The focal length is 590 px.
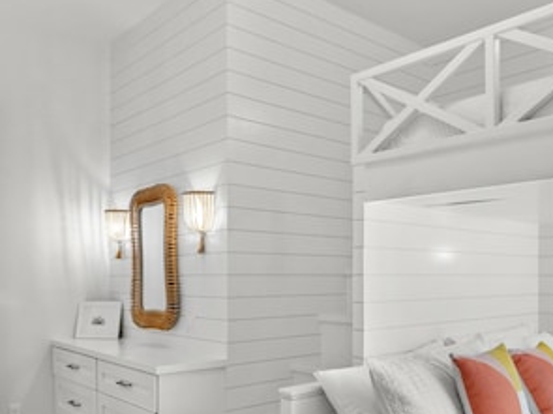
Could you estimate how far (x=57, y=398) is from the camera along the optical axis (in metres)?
3.83

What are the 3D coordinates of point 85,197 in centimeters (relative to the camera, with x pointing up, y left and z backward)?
(4, 120, -415)

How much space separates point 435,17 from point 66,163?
8.12 ft

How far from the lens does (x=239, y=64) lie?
3.17m

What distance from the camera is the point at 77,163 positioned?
4146 mm

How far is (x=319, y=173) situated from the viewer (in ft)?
11.2

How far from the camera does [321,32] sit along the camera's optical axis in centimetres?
351

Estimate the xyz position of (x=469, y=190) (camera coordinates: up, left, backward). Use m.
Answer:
(0.06, -0.67, -2.00)

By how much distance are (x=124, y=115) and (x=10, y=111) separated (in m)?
0.62

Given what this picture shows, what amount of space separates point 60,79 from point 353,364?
2.72 metres

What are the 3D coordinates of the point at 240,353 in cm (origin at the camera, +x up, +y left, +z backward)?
(-73, 17, -296)

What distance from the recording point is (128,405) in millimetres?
2915

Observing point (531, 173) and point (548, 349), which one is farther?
point (548, 349)

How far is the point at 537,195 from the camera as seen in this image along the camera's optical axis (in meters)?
2.06

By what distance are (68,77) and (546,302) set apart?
3.28 m

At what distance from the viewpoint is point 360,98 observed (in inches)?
101

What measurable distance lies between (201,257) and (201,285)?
15cm

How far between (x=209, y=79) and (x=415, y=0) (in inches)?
49.1

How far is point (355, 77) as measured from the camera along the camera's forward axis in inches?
102

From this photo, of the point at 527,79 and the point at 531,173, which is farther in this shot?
the point at 527,79

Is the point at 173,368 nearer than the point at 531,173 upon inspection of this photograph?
No

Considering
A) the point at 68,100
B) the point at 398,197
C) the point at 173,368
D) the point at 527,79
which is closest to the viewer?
the point at 398,197

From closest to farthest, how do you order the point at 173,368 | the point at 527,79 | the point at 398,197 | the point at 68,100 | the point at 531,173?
the point at 531,173
the point at 398,197
the point at 173,368
the point at 527,79
the point at 68,100
